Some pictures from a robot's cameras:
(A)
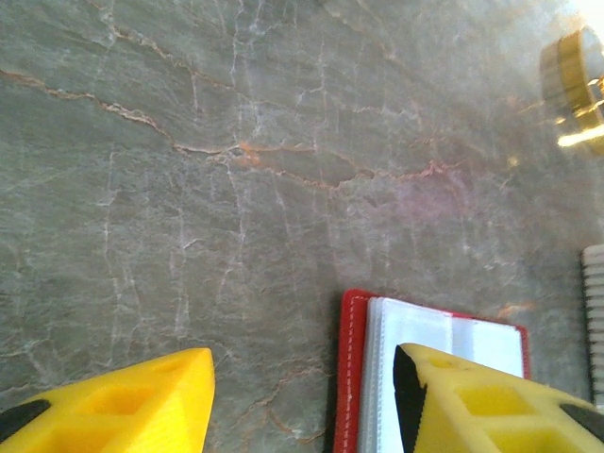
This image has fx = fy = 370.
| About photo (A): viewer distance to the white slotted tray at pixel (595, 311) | 12.4 inches. |
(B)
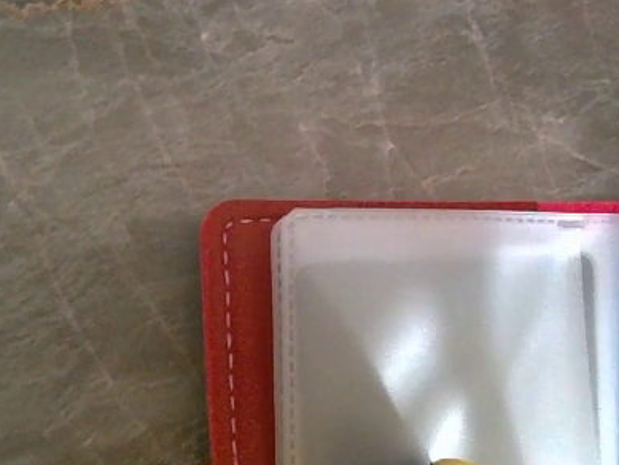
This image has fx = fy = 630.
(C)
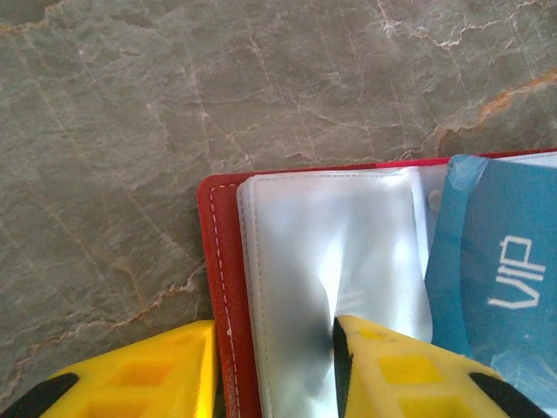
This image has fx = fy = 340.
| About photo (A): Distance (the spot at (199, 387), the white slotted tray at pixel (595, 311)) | 14.2 inches. |
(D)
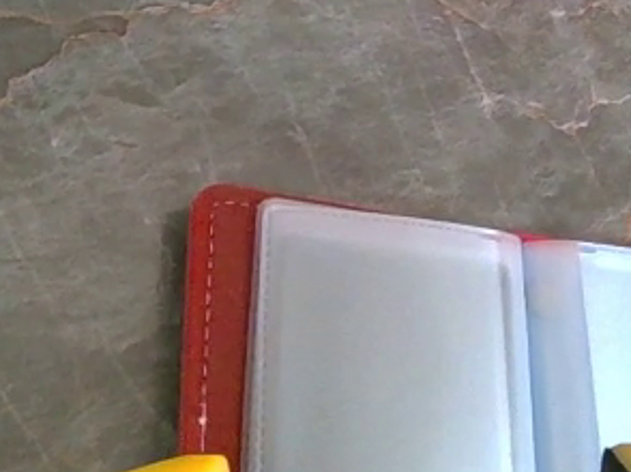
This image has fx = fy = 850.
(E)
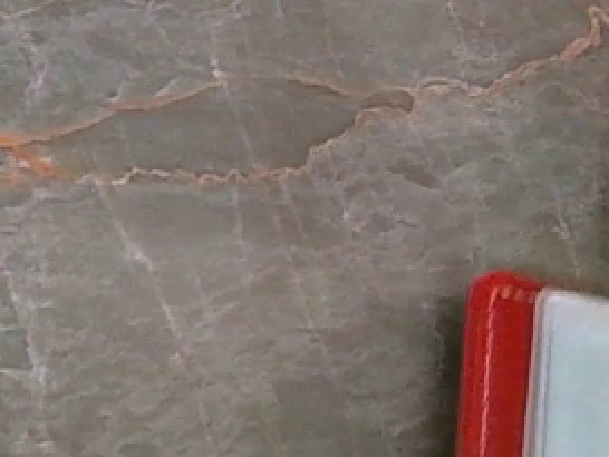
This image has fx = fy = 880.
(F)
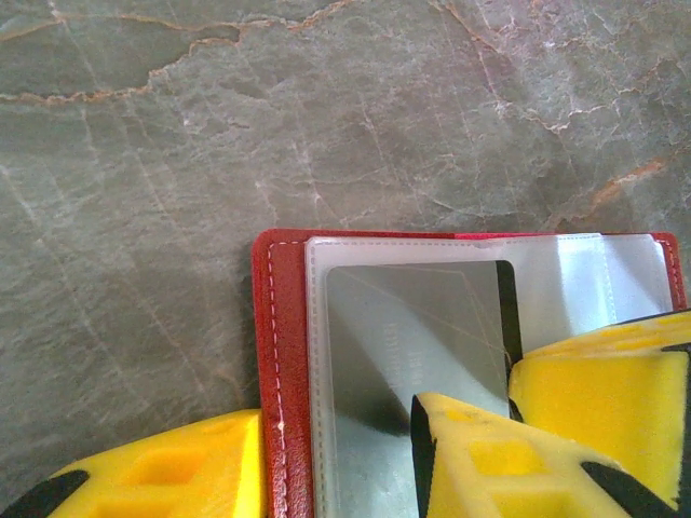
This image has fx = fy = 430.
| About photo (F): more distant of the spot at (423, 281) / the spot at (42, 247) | The spot at (423, 281). |
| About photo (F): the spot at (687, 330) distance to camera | 3.7 inches. |
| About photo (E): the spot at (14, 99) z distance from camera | 5.1 inches. |
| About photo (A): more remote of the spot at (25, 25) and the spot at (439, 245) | The spot at (439, 245). |
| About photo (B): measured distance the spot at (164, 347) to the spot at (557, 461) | 2.6 inches. |
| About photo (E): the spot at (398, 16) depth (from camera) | 6.4 inches. |
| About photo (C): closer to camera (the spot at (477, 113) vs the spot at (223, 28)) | The spot at (223, 28). |
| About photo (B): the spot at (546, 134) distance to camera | 4.4 inches. |
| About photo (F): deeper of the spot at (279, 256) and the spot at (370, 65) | The spot at (370, 65). |
